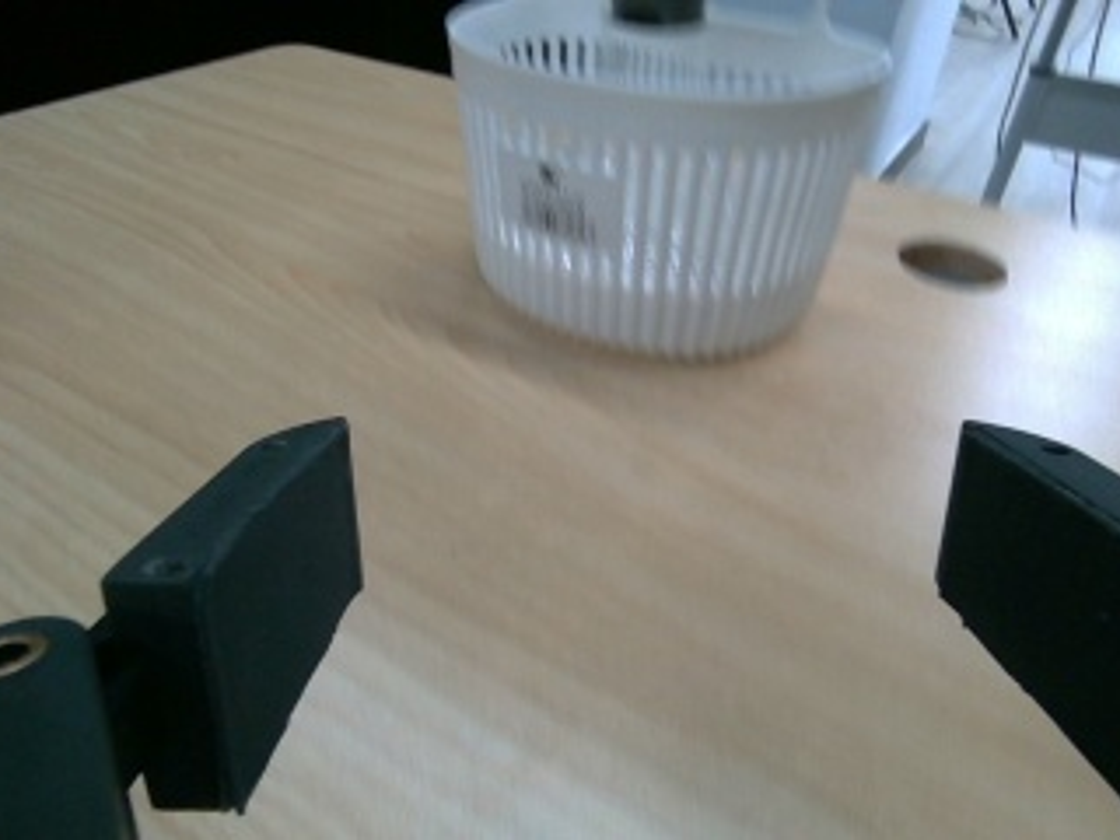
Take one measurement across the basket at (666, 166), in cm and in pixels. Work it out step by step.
Actual size ≈ 13.7 cm
Edge pixels: (470, 180), (852, 180)
Size in pixels = 852 - 470 = 382 px
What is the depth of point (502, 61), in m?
0.244
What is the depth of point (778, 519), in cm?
23.1
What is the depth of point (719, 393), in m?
0.278
